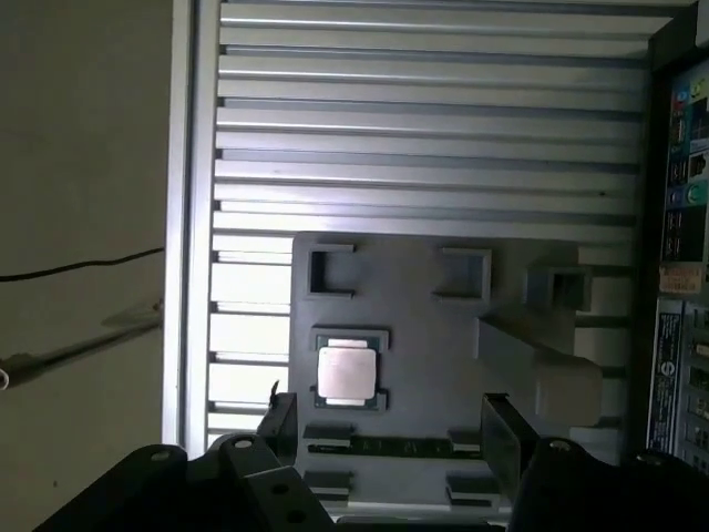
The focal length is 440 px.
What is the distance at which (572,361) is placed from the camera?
19.7 centimetres

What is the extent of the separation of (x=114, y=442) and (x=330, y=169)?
122.3 cm

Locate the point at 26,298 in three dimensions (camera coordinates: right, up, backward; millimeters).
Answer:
(-901, -75, -1184)

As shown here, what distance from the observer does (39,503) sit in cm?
123.1

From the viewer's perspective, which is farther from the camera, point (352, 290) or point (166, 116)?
point (166, 116)

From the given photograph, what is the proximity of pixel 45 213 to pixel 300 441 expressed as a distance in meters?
1.18

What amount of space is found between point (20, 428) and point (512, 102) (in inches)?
58.71

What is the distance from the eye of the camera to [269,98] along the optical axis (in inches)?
13.22

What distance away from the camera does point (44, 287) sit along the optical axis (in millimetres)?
1182

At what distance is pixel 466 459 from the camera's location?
0.31 m

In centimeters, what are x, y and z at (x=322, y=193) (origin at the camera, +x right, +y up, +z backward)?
(-2.5, 6.0, -33.7)

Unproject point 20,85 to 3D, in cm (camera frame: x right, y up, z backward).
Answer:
(-89.4, 49.4, -115.6)

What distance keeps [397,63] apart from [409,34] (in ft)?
0.08

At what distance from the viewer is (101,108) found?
3.791 ft

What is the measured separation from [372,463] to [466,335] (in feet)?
0.40

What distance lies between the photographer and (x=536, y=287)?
31.4 cm

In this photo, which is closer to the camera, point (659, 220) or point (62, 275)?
point (659, 220)

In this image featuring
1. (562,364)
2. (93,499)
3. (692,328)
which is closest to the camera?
(93,499)

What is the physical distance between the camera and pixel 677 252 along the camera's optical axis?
29.8cm

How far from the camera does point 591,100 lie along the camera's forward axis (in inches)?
13.01

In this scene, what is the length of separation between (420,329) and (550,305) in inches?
3.67

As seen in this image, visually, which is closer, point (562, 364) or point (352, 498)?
point (562, 364)

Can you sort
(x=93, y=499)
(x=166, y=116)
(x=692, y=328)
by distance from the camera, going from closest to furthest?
1. (x=93, y=499)
2. (x=692, y=328)
3. (x=166, y=116)
